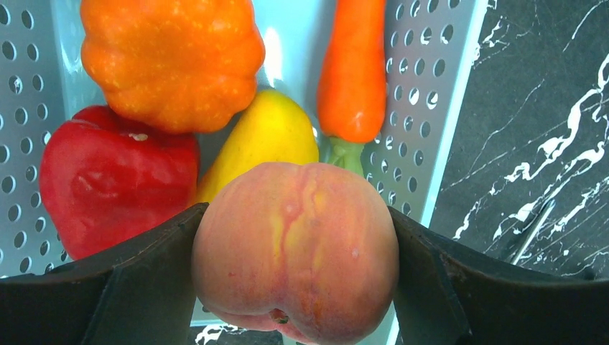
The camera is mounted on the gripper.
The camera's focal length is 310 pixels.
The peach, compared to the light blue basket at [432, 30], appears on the left side in the image.
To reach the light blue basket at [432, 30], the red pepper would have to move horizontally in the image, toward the right.
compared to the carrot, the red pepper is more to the left in this shot.
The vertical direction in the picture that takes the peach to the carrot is up.
